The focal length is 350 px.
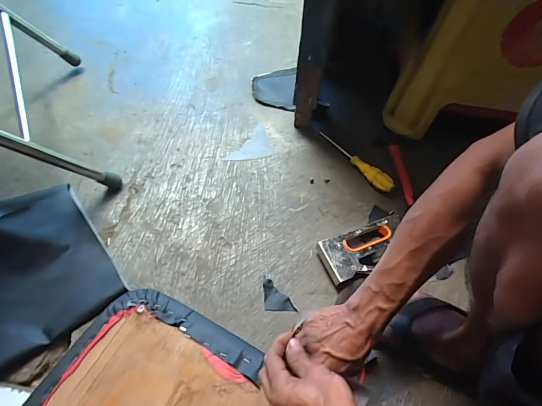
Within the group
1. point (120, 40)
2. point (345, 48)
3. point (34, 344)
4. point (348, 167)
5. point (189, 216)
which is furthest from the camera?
point (345, 48)

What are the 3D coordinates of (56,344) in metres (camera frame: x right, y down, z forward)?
(-0.328, 0.216, 0.530)

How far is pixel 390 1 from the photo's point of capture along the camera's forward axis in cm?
93.6

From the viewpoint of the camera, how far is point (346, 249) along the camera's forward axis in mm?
609

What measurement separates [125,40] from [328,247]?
758 millimetres

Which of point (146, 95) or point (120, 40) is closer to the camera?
point (146, 95)

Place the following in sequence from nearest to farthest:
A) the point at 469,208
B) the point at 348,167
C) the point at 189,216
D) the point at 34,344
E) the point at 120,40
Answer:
the point at 469,208
the point at 34,344
the point at 189,216
the point at 348,167
the point at 120,40

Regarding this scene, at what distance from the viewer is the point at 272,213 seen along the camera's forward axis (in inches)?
26.46

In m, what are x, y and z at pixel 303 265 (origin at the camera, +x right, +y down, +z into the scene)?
(0.058, 0.112, 0.619)

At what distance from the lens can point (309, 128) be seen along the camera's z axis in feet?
2.577

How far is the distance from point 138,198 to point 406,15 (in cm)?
90.5

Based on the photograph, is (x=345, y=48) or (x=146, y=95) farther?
(x=345, y=48)

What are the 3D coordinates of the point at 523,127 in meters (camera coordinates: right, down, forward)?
(0.231, -0.069, 0.317)

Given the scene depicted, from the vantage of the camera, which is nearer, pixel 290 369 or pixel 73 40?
pixel 290 369

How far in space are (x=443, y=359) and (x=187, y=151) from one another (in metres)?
0.591

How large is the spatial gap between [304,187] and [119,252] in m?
0.368

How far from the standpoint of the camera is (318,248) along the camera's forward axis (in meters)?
0.631

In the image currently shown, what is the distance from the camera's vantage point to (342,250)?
0.601 metres

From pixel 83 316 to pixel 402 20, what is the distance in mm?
1093

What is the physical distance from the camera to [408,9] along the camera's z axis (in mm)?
990

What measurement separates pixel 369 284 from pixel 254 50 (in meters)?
0.722

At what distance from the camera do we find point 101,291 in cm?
56.7

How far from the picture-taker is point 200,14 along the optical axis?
0.987 m
